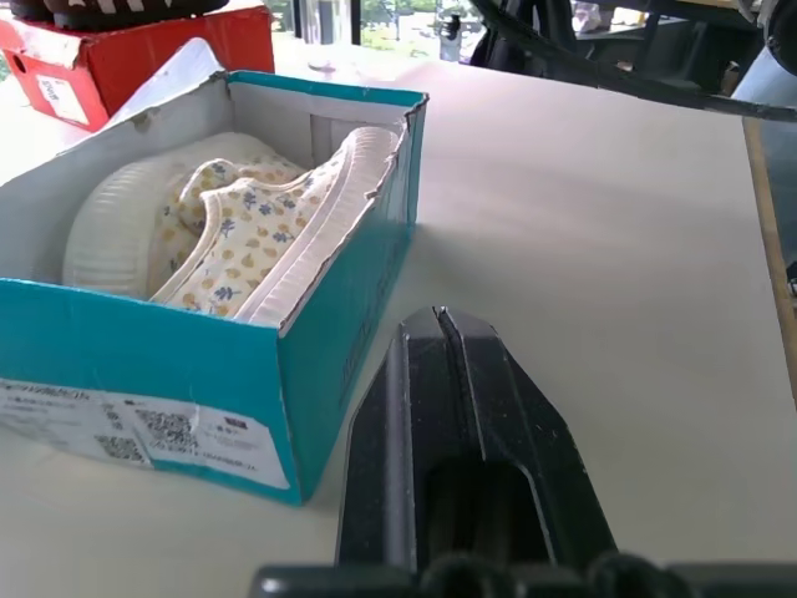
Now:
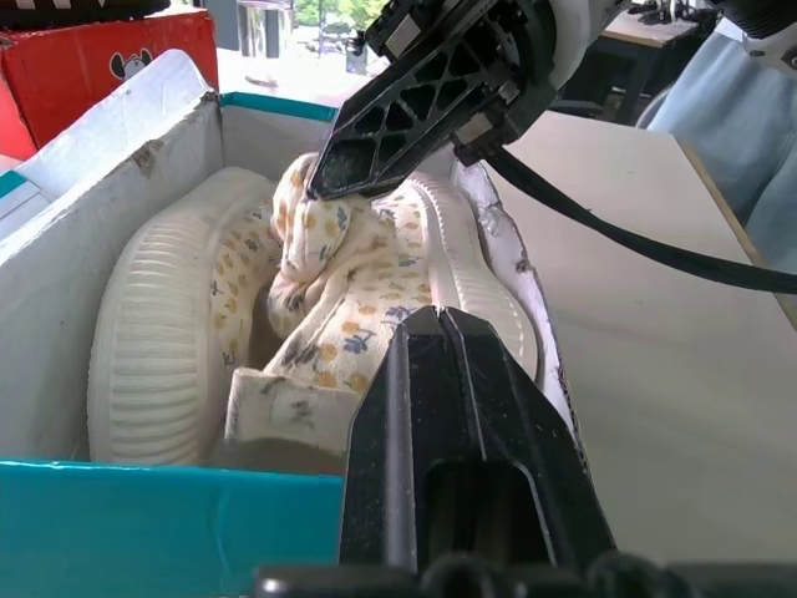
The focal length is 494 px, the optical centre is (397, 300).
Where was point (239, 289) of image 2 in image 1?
[194, 219]
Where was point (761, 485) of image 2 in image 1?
[663, 432]
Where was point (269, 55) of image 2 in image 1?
[324, 41]
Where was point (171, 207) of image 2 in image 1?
[160, 158]
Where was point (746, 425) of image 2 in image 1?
[673, 382]
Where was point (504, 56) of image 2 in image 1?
moved
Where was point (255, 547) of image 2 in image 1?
[115, 357]
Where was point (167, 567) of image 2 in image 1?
[70, 369]
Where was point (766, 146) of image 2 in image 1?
out of view
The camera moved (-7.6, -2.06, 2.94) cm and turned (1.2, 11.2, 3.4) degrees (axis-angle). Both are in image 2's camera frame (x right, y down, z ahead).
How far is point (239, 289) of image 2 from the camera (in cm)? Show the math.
In image 1: (194, 219)
Lens distortion: small
With the camera's turn undone = (194, 219) rotated by (-1.2, -11.2, -3.4) degrees = (66, 238)
Disparity in x = 66 - 239 = -173 px
Pixels from centre = 66 - 397 = -331 px
Depth = (focal length * move right - pixels from centre * move ahead) / disparity = (494 * (-7.6) - (-331) * 2.94) / (-173) = (-3754.4 - (-973.14)) / (-173) = -2781.26 / (-173) = 16.1 cm
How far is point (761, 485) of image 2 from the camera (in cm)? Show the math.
In image 1: (663, 432)
Lens distortion: too large to triangulate
Depth by eye ≈ 20.3 cm
